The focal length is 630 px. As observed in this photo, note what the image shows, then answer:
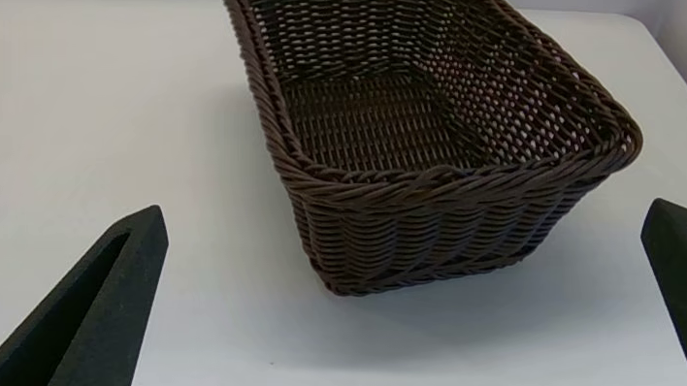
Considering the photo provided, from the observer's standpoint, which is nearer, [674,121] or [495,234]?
[495,234]

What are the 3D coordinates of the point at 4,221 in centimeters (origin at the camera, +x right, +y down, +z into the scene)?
(-21.0, 1.8, 38.6)

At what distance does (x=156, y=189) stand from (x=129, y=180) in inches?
0.89

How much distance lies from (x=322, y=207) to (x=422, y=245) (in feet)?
0.206

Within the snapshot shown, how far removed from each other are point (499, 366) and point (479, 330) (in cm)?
2.4

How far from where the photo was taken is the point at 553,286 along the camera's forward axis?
1.151ft

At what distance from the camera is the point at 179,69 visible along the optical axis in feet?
1.840

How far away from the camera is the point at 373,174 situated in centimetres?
28.2

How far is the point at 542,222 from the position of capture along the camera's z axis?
0.325 meters

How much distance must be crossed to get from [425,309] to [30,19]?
1.718ft

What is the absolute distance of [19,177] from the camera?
1.393 ft

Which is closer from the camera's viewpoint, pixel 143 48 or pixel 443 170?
pixel 443 170

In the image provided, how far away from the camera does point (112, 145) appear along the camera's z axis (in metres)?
0.458

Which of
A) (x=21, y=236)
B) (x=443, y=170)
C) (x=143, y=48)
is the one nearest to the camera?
(x=443, y=170)

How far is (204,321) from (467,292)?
144mm

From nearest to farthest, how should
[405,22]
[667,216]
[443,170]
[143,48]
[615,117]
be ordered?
[667,216], [443,170], [615,117], [405,22], [143,48]

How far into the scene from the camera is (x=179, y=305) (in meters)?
0.332

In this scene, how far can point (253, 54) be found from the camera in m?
0.358

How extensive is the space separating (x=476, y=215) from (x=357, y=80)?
0.245 meters

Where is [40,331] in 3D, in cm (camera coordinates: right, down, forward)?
(-4.3, 2.0, 8.7)

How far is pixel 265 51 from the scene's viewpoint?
0.362 m

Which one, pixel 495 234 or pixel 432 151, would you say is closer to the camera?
pixel 495 234

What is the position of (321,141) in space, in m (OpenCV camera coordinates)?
(-0.016, -0.036, 0.455)
